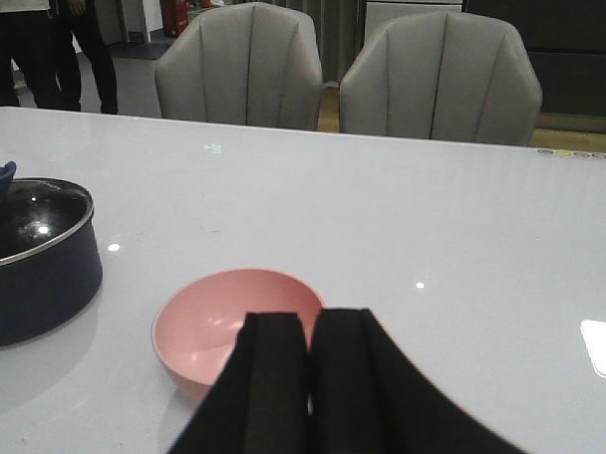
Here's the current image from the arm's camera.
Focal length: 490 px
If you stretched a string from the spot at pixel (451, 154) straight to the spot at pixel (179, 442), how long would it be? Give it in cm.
81.3 centimetres
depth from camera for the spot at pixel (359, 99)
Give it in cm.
121.1 centimetres
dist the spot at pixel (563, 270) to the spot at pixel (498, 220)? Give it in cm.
11.2 centimetres
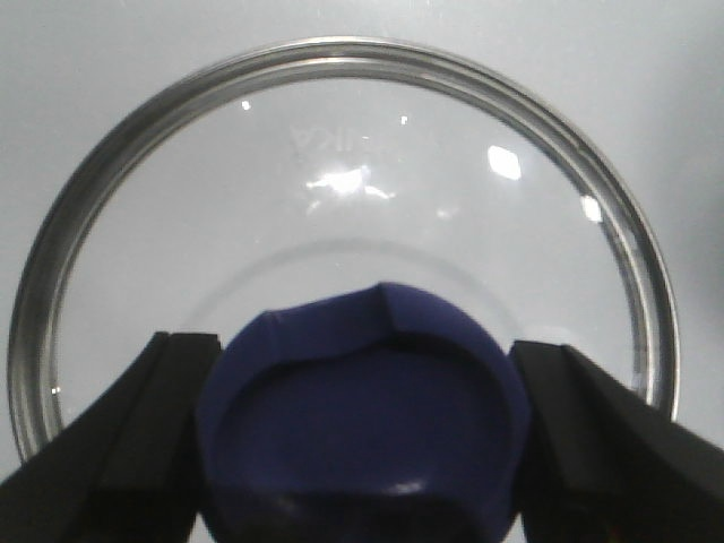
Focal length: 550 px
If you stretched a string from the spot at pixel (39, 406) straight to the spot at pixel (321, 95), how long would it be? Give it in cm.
14.7 centimetres
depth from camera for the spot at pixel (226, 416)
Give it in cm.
8.3 centimetres
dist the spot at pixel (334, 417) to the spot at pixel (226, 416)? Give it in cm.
1.6 centimetres
